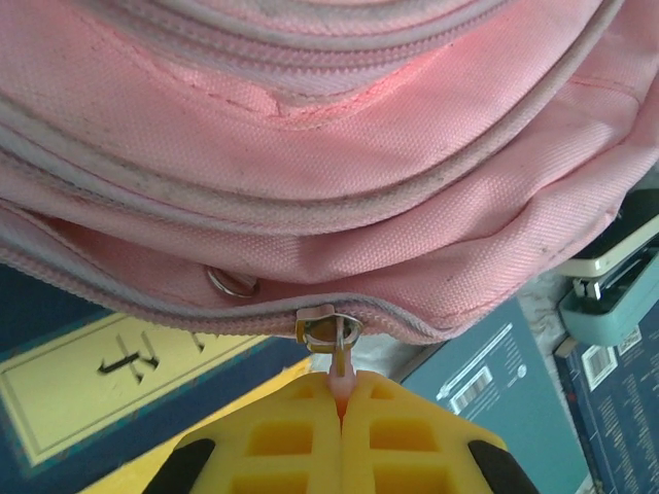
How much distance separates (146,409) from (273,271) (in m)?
0.080

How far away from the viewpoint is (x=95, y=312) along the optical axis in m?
0.126

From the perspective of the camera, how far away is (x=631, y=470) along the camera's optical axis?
0.299m

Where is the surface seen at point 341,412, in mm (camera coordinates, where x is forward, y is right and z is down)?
(73, 1, 30)

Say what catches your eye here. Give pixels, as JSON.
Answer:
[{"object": "stapler", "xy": [607, 279]}]

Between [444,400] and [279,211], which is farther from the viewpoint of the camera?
[444,400]

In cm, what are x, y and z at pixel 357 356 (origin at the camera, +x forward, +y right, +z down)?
(19.8, 1.1, 5.3)

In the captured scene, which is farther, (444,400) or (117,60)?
(444,400)

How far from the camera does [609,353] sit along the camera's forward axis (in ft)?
0.933

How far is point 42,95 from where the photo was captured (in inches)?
2.44

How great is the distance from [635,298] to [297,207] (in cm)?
27.1

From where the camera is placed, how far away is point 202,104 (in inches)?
2.71

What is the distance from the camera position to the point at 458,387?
0.685ft

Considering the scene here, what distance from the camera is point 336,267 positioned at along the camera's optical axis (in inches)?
3.16

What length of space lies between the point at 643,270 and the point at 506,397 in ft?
0.430

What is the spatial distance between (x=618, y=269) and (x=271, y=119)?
0.276 metres

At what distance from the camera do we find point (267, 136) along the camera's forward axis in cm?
7.4

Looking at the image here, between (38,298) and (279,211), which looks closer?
(279,211)
